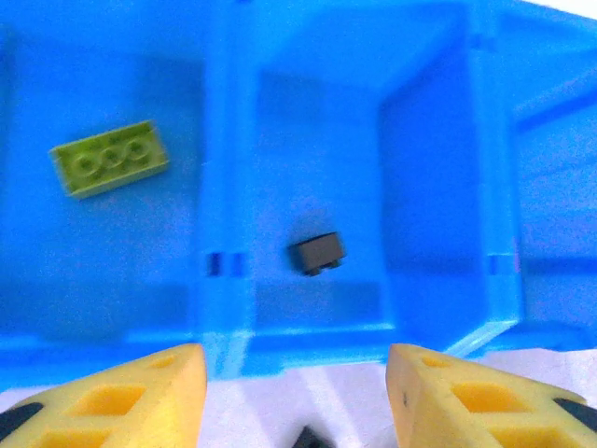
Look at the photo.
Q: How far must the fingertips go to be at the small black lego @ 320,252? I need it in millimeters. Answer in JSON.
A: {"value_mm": 172}
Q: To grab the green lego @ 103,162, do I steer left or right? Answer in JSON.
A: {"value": "left"}
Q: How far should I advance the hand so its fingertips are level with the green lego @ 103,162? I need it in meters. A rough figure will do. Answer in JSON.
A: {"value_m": 0.16}
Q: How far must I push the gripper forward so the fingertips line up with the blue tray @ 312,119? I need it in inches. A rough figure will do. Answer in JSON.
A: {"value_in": 9}
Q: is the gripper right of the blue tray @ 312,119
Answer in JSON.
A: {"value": false}
